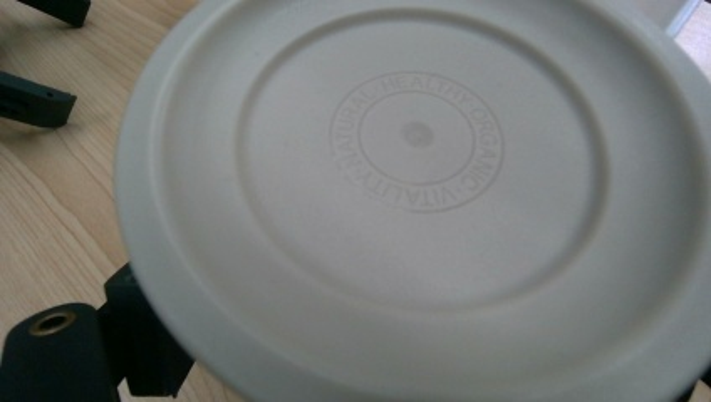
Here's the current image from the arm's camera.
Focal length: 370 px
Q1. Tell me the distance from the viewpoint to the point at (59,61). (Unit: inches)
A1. 9.2in.

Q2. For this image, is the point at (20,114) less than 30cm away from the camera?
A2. Yes.

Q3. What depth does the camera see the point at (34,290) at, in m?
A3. 0.156m.

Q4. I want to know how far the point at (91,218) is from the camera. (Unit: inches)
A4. 6.8in.

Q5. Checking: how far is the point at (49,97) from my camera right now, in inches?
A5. 7.2in.

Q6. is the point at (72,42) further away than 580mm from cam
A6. No.

